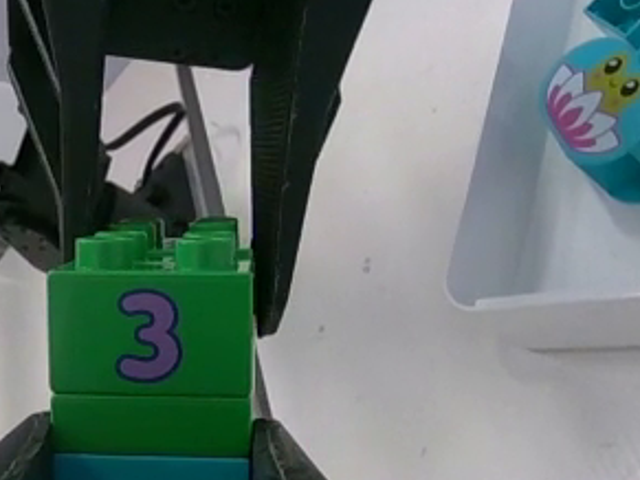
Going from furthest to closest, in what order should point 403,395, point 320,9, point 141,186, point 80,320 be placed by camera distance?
point 141,186 > point 403,395 > point 320,9 > point 80,320

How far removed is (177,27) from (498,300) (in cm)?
16.8

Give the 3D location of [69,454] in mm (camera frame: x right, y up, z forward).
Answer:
(-39, -34, 130)

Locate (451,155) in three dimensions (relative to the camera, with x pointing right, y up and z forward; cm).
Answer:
(6.3, 4.1, 44.8)

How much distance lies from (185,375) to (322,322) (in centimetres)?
33.1

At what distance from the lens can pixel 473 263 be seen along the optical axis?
35.9 centimetres

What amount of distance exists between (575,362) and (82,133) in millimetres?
238

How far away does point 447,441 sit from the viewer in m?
0.366

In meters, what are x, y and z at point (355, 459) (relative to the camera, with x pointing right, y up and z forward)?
(0.016, -0.101, 0.399)

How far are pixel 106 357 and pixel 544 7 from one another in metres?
0.332

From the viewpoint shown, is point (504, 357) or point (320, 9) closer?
point (320, 9)

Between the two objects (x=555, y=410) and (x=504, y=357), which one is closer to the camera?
(x=555, y=410)

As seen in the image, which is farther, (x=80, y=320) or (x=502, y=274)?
(x=502, y=274)

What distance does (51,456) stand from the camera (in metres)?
0.126

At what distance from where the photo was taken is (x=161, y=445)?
5.20 inches

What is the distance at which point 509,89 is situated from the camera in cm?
38.7

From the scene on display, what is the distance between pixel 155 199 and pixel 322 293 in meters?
0.212

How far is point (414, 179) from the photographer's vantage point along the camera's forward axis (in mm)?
461

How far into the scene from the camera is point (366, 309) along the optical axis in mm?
441

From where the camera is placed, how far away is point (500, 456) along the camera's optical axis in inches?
13.59

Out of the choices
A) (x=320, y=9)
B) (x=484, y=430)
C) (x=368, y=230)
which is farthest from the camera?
(x=368, y=230)

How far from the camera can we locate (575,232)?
1.210 ft

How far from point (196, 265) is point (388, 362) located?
286 millimetres
